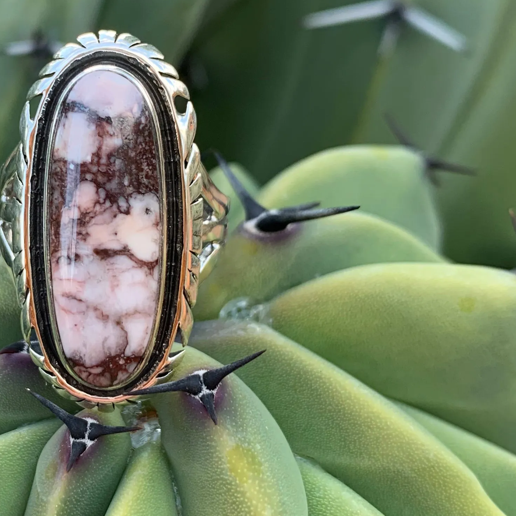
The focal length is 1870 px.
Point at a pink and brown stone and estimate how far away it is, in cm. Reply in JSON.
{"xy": [103, 226], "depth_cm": 15.1}
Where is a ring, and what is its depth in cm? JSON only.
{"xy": [106, 218], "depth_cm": 15.1}
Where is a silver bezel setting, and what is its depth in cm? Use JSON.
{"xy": [192, 206], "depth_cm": 15.6}
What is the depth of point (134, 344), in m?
0.152
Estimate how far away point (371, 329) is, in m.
0.170
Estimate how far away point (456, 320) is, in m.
0.168
